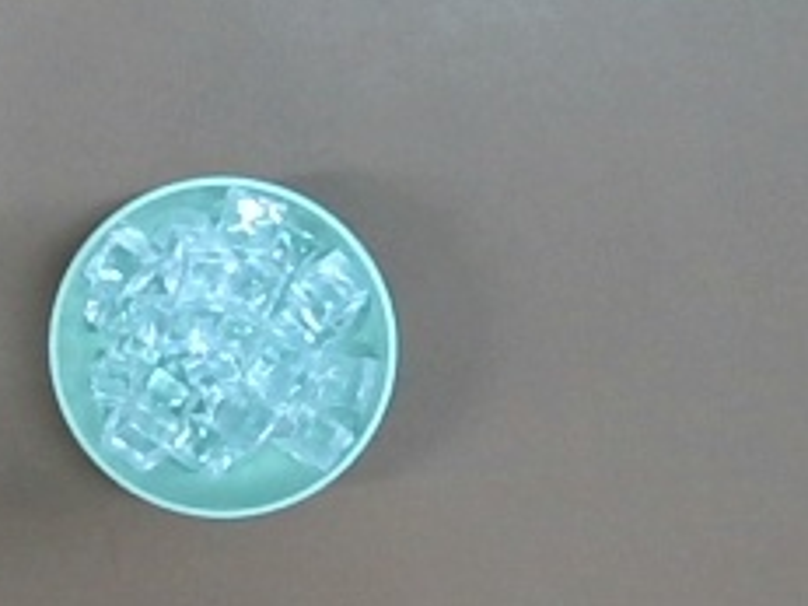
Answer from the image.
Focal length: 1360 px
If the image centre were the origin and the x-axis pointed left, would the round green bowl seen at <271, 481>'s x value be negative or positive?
Positive
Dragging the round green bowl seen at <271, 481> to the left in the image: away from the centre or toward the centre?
Away from the centre
